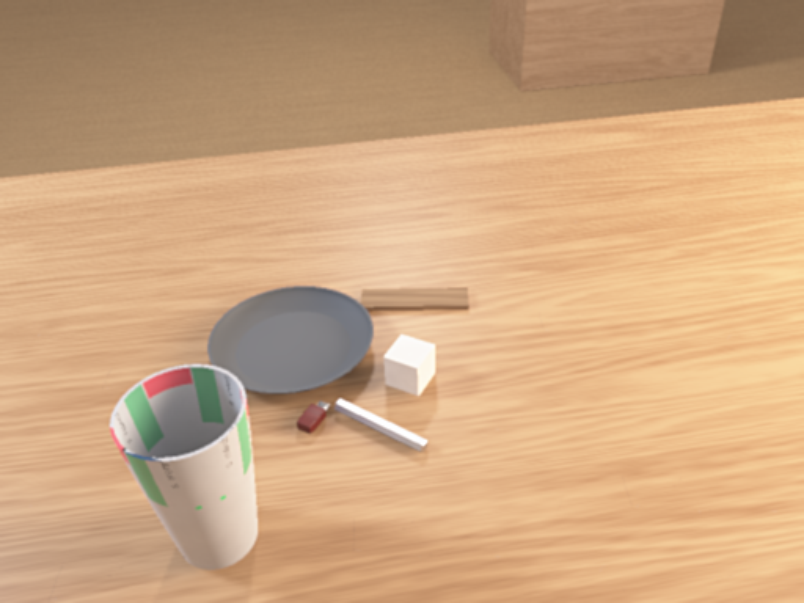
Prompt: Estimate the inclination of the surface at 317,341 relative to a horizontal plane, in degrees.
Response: 0

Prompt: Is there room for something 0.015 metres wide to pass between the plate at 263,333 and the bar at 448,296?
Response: no

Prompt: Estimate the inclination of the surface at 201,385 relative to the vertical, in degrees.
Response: 4

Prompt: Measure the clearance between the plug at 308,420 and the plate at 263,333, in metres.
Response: 0.010

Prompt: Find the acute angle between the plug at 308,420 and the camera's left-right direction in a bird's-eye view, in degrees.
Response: 62

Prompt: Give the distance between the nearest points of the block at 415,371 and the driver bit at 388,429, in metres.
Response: 0.034

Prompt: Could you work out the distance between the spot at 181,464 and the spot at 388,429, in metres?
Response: 0.174

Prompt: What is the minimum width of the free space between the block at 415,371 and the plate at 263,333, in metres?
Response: 0.021

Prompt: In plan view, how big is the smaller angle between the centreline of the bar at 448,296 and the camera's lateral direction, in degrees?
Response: 1

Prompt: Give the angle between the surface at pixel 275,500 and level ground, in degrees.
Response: 0

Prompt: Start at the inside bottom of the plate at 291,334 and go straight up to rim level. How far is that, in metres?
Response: 0.013

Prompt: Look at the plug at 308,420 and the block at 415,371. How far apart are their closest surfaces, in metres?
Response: 0.047

